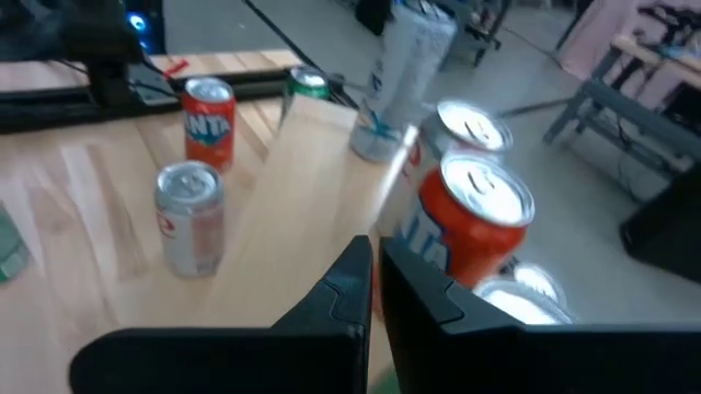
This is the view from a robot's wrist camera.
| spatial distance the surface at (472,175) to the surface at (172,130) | 50.1 centimetres |
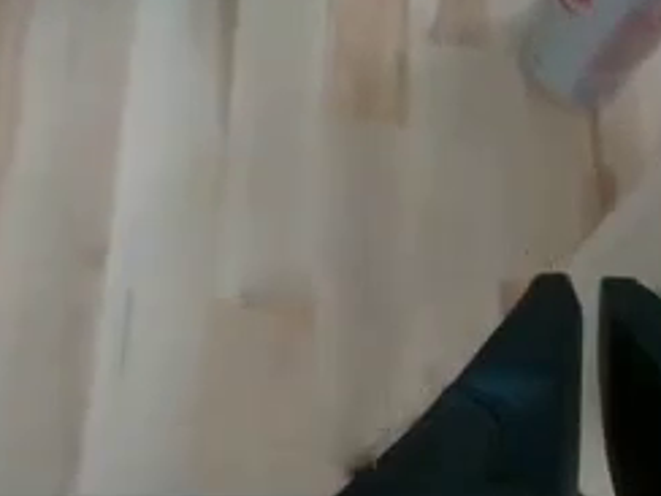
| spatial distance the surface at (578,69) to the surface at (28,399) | 28.3 centimetres |
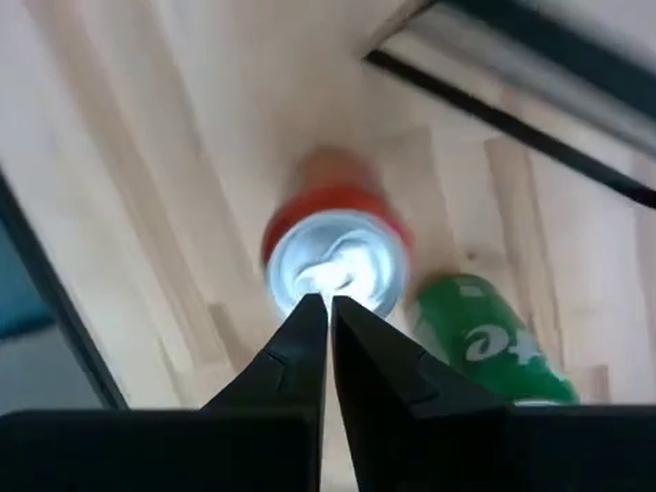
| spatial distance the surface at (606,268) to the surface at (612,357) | 7.1 centimetres |
